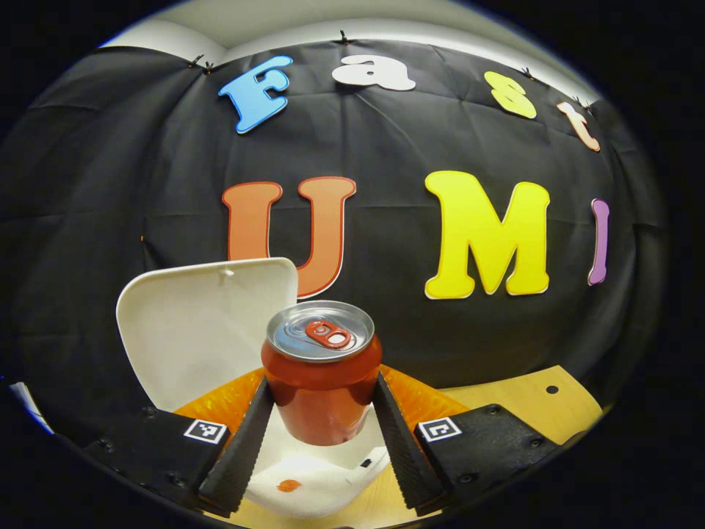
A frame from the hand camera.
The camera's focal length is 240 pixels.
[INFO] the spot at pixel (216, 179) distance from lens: 0.455 metres
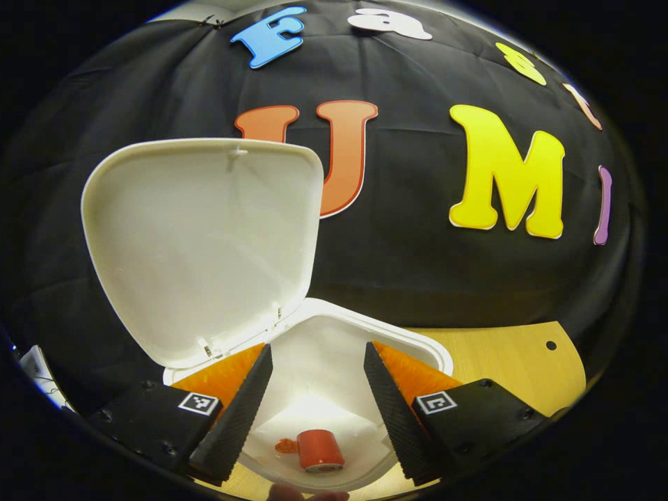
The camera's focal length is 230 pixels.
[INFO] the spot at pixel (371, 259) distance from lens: 0.435 metres
